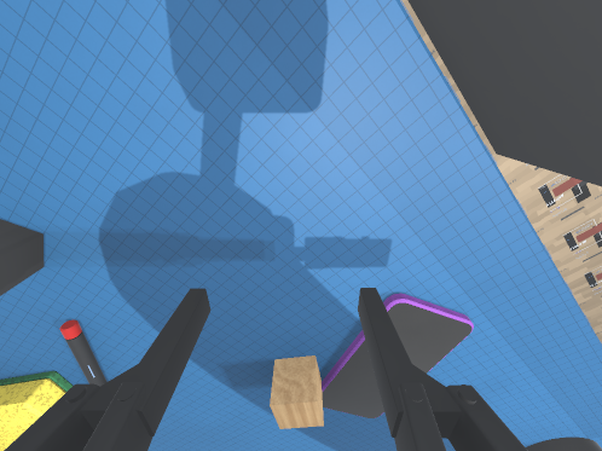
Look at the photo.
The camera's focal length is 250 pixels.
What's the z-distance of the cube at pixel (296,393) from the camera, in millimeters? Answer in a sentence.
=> From the viewpoint of this photo, the cube at pixel (296,393) is 181 mm away.
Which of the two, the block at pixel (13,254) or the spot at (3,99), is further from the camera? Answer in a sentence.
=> Between the block at pixel (13,254) and the spot at (3,99), the object deeper in the scene is the block at pixel (13,254).
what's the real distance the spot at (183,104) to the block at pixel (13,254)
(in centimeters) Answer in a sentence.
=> distance from the spot at (183,104) to the block at pixel (13,254) is roughly 12.9 cm
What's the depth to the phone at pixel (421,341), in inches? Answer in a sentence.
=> The camera sees the phone at pixel (421,341) at a depth of 7.2 in.
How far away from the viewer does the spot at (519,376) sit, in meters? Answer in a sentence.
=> Looking through the camera, the spot at (519,376) is about 0.214 m away.
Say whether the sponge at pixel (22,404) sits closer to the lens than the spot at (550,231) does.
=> Yep
